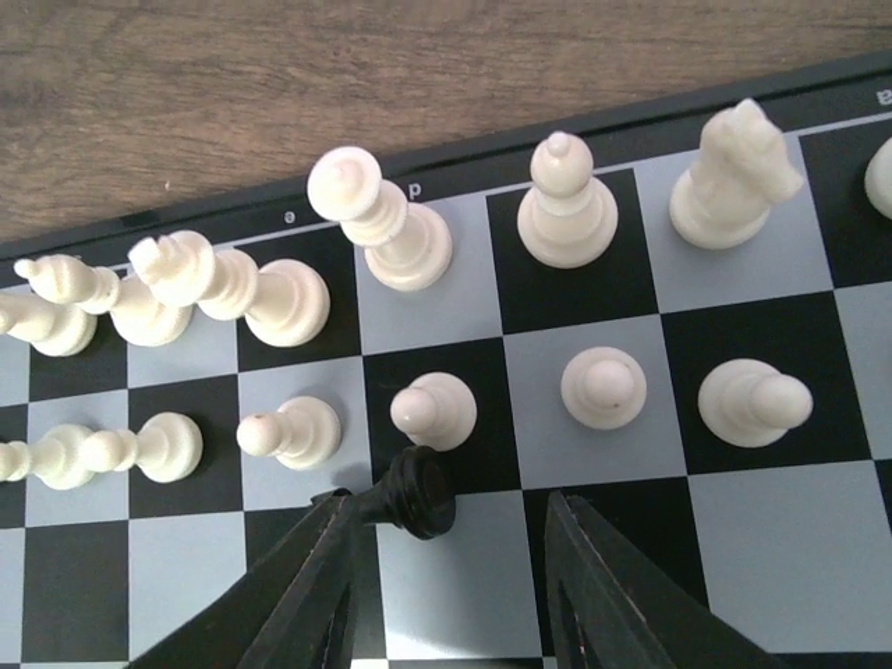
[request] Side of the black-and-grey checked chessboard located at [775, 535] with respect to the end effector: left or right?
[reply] right
